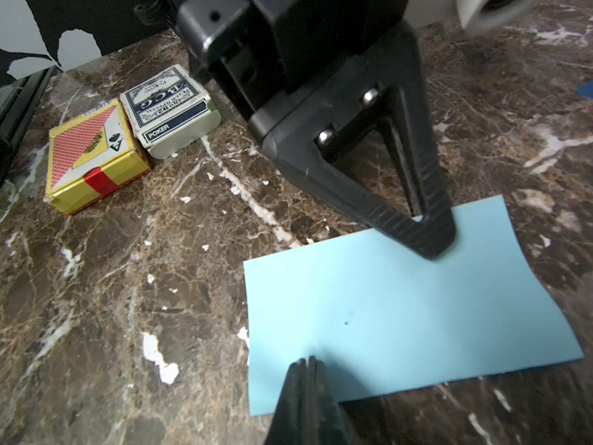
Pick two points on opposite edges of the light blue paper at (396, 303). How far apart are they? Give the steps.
Real size ~ 12.5 cm
Edges: (249, 330), (535, 278)
Size in the image = sqrt((535 - 249)**2 + (330 - 278)**2) = 291 px
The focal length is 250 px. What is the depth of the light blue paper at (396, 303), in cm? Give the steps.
Depth = focal length * real size / size in the image = 250 * 12.5 / 291 = 10.7 cm
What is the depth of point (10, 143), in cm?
26.6
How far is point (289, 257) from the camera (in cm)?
13.1
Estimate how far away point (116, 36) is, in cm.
41.5
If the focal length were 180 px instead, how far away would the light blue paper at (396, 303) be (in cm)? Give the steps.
Depth = focal length * real size / size in the image = 180 * 12.5 / 291 = 7.7 cm
